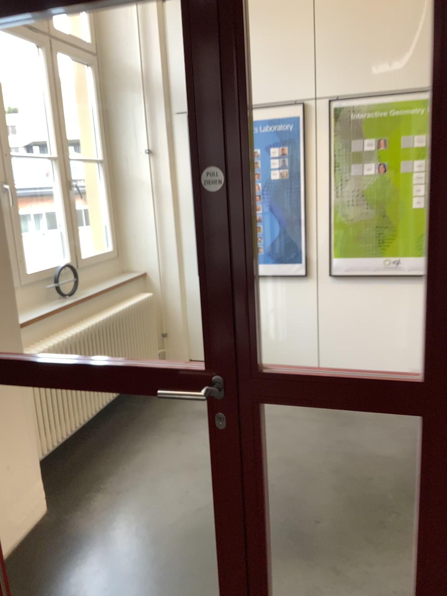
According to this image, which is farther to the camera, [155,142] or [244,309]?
[155,142]

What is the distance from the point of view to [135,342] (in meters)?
3.87

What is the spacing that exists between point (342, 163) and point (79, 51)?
2097 millimetres

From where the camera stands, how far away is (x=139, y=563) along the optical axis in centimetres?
217

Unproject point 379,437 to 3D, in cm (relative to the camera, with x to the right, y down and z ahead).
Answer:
(97, 90, 308)

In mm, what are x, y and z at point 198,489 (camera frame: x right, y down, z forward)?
(-132, 1056, 2672)

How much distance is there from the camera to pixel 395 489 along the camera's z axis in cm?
259

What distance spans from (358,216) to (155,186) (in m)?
1.66

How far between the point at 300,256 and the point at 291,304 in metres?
0.41

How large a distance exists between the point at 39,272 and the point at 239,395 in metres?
2.36

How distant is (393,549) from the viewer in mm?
2162

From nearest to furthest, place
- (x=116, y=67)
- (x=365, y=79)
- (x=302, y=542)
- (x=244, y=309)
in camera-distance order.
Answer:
(x=244, y=309) < (x=302, y=542) < (x=365, y=79) < (x=116, y=67)

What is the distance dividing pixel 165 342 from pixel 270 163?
5.79ft

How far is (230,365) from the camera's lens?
136 centimetres

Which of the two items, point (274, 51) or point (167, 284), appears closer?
point (274, 51)

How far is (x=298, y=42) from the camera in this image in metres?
3.60

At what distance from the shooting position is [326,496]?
2.55 meters

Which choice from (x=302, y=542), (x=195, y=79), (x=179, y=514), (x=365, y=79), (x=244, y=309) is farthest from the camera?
(x=365, y=79)

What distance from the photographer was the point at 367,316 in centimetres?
389

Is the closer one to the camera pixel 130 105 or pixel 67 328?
pixel 67 328

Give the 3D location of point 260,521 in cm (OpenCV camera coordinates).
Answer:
(12, 69, 151)

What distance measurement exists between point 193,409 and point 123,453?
2.34ft

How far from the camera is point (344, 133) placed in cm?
365
